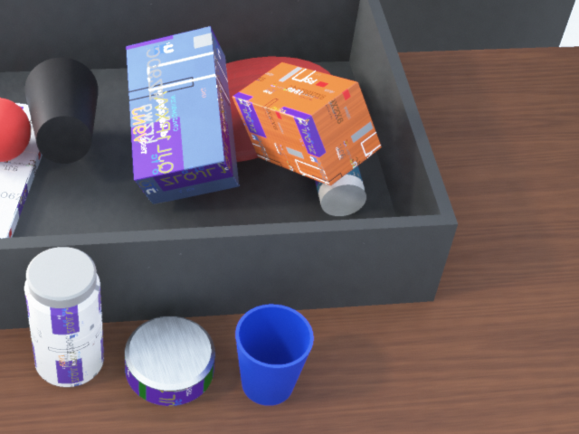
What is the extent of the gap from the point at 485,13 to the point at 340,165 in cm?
73.5

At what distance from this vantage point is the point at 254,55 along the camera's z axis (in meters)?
1.341

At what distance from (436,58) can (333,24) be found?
0.158 m

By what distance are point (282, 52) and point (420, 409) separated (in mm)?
517

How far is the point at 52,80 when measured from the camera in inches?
45.33

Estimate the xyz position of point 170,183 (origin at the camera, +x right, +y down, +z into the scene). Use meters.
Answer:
(-0.123, -0.034, 1.107)

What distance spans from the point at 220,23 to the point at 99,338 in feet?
1.549

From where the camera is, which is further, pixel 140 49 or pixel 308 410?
pixel 140 49

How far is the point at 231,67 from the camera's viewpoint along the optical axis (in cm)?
131.5

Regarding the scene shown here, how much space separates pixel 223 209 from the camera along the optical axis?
46.40 inches

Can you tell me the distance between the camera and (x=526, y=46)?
175.0cm

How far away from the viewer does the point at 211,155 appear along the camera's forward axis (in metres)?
1.084

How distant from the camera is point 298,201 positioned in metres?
1.198

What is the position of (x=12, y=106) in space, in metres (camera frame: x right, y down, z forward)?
(-0.296, -0.118, 1.138)

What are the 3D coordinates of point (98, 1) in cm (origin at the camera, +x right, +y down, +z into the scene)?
(-22.2, -25.1, 124.3)

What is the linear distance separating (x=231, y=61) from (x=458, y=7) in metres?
0.482

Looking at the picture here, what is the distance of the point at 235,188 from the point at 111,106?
7.69 inches

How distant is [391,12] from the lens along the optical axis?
1.650 meters

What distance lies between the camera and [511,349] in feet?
3.580
